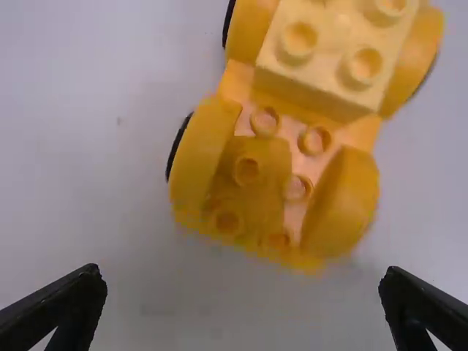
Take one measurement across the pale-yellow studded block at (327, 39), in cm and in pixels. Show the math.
True size: about 3.1 cm
Opposite edges: (273, 18), (395, 66)
Size in the image = sqrt((395 - 273)^2 + (66 - 18)^2) = 131 px
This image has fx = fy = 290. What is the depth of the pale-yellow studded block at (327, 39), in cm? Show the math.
Depth = focal length * true size / size in the image = 290 * 3.1 / 131 = 6.9 cm
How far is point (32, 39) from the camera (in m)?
0.106
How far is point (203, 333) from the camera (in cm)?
11.0
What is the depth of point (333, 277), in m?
0.109
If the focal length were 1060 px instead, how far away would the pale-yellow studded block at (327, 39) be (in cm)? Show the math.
Depth = focal length * true size / size in the image = 1060 * 3.1 / 131 = 25.1 cm
